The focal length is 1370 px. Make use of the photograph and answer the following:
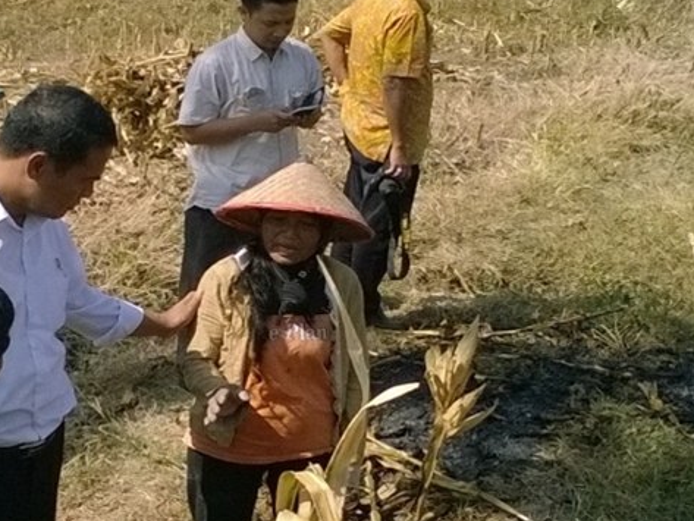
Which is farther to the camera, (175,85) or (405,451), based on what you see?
(175,85)

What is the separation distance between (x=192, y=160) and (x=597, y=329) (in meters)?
1.67

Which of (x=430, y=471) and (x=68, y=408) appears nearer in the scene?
(x=68, y=408)

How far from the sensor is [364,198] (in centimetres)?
473

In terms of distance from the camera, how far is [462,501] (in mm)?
3837

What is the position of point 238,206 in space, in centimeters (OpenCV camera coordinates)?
(-24, -12, 301)

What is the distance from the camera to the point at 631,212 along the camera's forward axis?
6.10m

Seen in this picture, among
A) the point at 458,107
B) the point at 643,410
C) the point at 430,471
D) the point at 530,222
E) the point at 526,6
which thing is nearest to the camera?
the point at 430,471

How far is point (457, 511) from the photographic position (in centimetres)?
382

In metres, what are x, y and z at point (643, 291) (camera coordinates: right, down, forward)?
(1.13, 0.12, 5.25)

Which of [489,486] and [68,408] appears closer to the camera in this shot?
[68,408]

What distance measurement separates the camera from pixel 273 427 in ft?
10.1

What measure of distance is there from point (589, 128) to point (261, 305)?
4.18m

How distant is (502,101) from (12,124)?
5.09 metres

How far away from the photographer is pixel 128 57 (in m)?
7.49

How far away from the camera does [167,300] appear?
543 centimetres

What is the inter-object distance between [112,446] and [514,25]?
4.96 metres

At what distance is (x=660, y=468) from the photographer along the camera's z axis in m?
3.97

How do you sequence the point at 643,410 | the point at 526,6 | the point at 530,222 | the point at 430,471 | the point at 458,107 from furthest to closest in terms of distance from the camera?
1. the point at 526,6
2. the point at 458,107
3. the point at 530,222
4. the point at 643,410
5. the point at 430,471

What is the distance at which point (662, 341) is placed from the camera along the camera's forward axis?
484cm

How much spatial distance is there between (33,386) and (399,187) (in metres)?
2.14

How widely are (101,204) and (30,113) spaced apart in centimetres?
385

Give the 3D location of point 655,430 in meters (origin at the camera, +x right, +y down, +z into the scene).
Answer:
(0.93, 0.52, 4.15)
